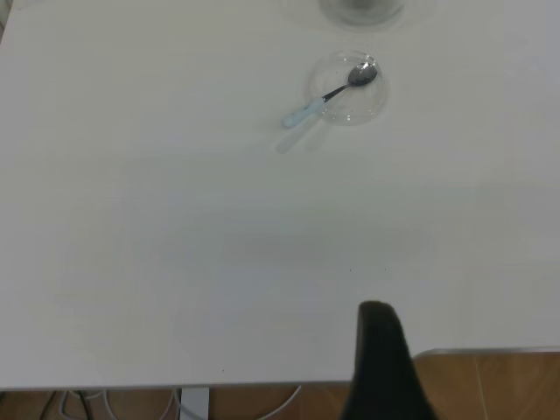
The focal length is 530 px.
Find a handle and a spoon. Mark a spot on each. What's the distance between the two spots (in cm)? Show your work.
Handle: pixel (294, 118), depth ≈ 55.6 cm
Spoon: pixel (362, 74), depth ≈ 57.7 cm
Offset across the image ≈ 8.9 cm
Depth offset = 57.7 - 55.6 = 2.1 cm
Total distance = √(offset across the image² + depth offset²) = √(8.9² + 2.1²) = 9.1 cm
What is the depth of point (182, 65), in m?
0.589
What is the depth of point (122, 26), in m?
0.612
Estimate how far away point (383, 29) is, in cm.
60.8
